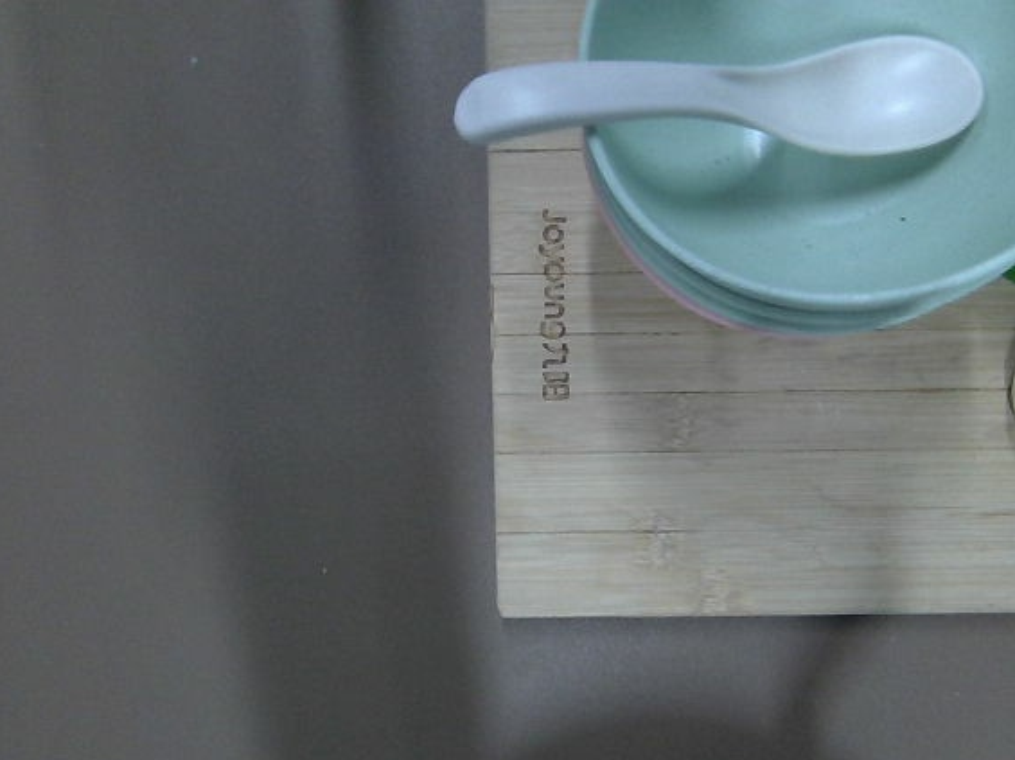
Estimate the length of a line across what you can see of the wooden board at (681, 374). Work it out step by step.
Actual span ≈ 19.7 cm
Edge pixels: (493, 374), (1010, 374)
Apparent span = 1010 − 493 = 517 px
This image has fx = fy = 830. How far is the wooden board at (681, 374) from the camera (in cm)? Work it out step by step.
Distance = focal length × actual span ÷ apparent span = 830 × 19.7 ÷ 517 = 31.6 cm
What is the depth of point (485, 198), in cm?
32.3
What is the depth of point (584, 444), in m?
0.32
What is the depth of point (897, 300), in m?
0.20
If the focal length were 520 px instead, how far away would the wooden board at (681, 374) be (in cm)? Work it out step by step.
Distance = focal length × actual span ÷ apparent span = 520 × 19.7 ÷ 517 = 19.8 cm
